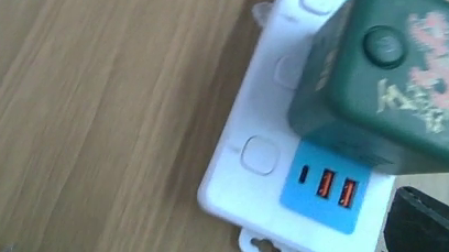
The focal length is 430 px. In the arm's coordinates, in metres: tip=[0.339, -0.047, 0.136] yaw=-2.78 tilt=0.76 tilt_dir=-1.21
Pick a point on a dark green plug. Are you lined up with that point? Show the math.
Dark green plug: pixel (401, 88)
Going straight down, the gripper lands at: (183, 210)
Error right in the image: about 0.073 m
Error up in the image: about 0.038 m
Image right, in the arm's axes = (cos(yaw), sin(yaw)) = (cos(-2.78), sin(-2.78)) = (-0.935, -0.354)
Image up, in the arm's axes = (-sin(yaw), cos(yaw)) = (0.354, -0.935)
Move = error right * image right + error up * image up = 0.073 * (-0.935, -0.354) + 0.038 * (0.354, -0.935) = (-0.055, -0.061) m
New position = tip + move = (0.339, -0.047) + (-0.055, -0.061) = (0.284, -0.108) m
Distance to move = sqrt((-0.055)^2 + (-0.061)^2) = 0.082 m
Lined up (within 0.02 m)? 0.082 >= 0.02, so no
